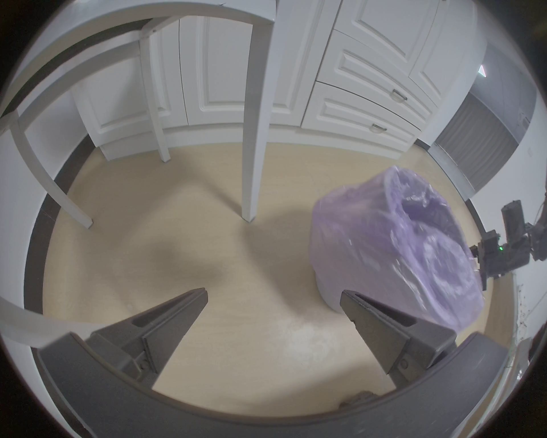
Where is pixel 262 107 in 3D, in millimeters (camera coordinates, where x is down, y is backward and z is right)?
(-125, -140, -12)

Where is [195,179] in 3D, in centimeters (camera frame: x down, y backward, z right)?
(-11.9, -39.9, -23.0)

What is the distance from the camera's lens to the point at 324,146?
62.4 centimetres

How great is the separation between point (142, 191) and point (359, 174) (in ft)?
2.599

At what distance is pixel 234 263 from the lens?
0.980 feet

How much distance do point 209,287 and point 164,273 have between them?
4.09 inches

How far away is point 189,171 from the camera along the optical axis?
1.341ft

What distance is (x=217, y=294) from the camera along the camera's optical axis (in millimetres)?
261

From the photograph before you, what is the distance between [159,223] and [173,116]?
0.342 m

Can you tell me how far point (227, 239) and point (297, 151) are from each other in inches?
17.62

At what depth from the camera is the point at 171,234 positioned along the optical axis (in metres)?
0.302

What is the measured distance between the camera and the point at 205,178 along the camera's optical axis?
15.98 inches

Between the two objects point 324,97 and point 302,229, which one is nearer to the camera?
point 302,229

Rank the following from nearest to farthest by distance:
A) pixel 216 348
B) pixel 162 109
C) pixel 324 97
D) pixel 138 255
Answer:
pixel 216 348 → pixel 138 255 → pixel 162 109 → pixel 324 97

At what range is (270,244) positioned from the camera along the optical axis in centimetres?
33.7

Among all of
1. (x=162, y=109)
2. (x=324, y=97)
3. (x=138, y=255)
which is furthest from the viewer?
(x=324, y=97)

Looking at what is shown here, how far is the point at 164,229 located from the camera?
305 millimetres

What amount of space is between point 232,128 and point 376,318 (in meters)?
0.591

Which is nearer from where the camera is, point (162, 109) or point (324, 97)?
point (162, 109)

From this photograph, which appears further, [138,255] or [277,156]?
[277,156]

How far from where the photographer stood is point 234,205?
1.230 feet

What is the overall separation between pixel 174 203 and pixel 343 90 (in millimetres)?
652

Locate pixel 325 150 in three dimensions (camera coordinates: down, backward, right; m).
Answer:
(-0.312, -0.611, 0.236)
